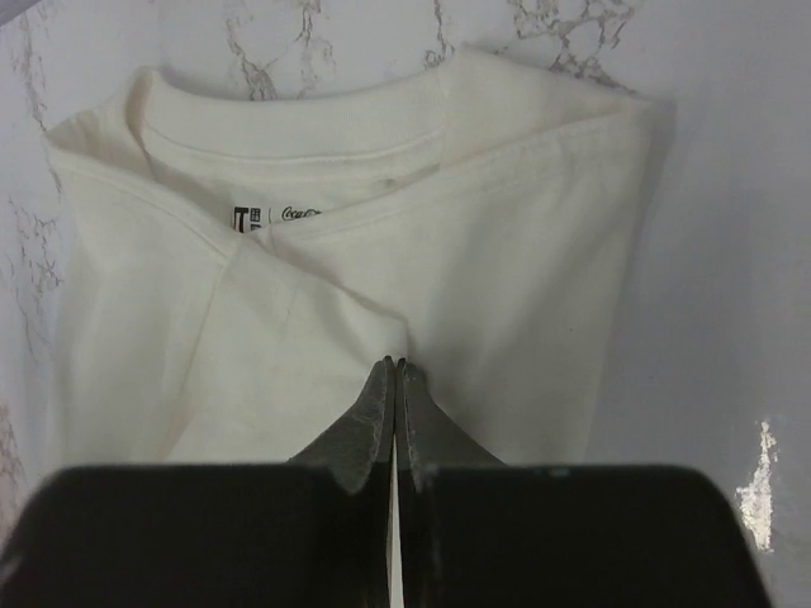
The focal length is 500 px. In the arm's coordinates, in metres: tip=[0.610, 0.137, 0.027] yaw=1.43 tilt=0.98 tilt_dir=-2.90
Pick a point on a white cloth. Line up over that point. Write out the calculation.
White cloth: pixel (463, 195)
Spot straight below the gripper: (401, 373)
Gap right in the picture ~ 0.022 m
Gap up in the picture ~ 0.051 m
Picture right, in the arm's axes = (cos(yaw), sin(yaw)) = (cos(1.43), sin(1.43)) = (0.140, 0.990)
Picture up, in the arm's axes = (-sin(yaw), cos(yaw)) = (-0.990, 0.140)
Move = gap right * picture right + gap up * picture up = 0.022 * (0.140, 0.990) + 0.051 * (-0.990, 0.140) = (-0.047, 0.029) m
New position = tip + move = (0.610, 0.137) + (-0.047, 0.029) = (0.563, 0.166) m
Length of the move = sqrt((-0.047)**2 + 0.029**2) = 0.055 m
Lined up before moving (within 0.02 m)? 0.055 >= 0.02, so no
